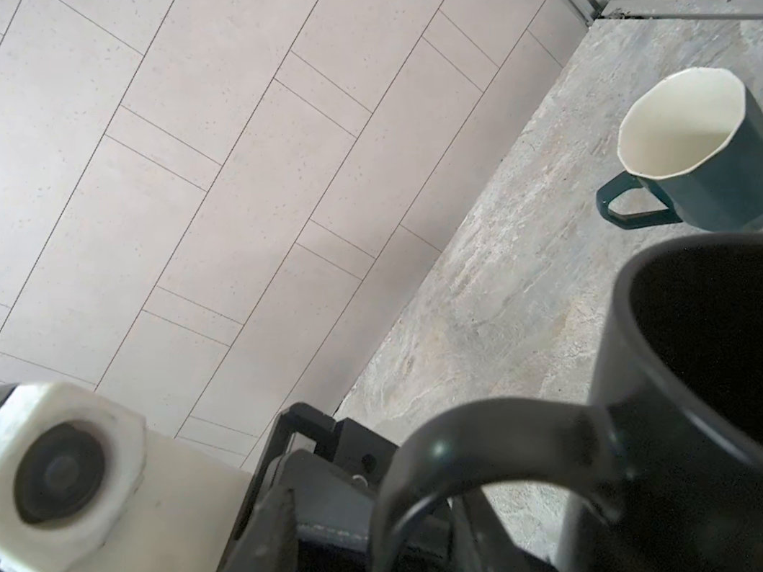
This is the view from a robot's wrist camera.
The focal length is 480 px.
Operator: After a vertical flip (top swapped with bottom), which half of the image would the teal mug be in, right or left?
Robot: Right.
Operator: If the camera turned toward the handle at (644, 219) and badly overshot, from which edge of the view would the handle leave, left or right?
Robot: Left.
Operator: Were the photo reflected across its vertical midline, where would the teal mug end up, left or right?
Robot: Left.
